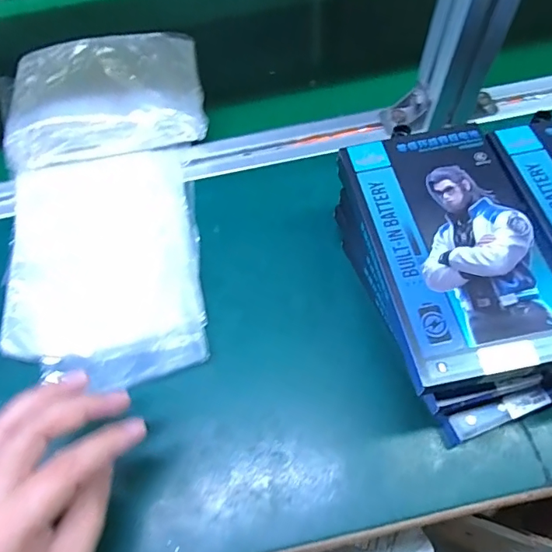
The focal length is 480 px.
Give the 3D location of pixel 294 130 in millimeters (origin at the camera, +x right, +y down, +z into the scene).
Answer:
(17, -139, 459)

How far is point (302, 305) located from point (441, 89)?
0.21 metres

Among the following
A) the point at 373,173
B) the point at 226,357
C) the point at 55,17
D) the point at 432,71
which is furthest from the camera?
the point at 55,17

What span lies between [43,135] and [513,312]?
0.38 metres

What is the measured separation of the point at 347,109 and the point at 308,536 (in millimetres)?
363

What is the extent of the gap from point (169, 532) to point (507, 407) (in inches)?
8.91

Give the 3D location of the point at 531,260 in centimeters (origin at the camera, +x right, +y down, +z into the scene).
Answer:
(14.5, -0.9, 27.6)

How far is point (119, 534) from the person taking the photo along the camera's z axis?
291mm

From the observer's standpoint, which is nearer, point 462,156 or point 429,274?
point 429,274

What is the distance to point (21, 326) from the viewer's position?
0.34 meters

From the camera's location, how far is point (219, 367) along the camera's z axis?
34.1 cm

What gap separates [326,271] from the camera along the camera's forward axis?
370 mm

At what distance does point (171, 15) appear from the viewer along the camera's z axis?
692 millimetres

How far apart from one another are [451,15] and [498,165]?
0.437 feet

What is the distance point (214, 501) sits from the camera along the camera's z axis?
0.30m

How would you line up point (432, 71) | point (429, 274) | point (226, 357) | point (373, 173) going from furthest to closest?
1. point (432, 71)
2. point (226, 357)
3. point (373, 173)
4. point (429, 274)

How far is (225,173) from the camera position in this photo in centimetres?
42.8

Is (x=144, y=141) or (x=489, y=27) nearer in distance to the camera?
(x=489, y=27)

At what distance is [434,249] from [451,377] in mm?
76

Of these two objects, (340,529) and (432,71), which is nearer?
(340,529)

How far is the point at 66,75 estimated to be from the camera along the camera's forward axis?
430 mm

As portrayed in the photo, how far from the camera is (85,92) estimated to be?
0.43m

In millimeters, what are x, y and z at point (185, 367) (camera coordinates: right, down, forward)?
(-64, 64, 334)
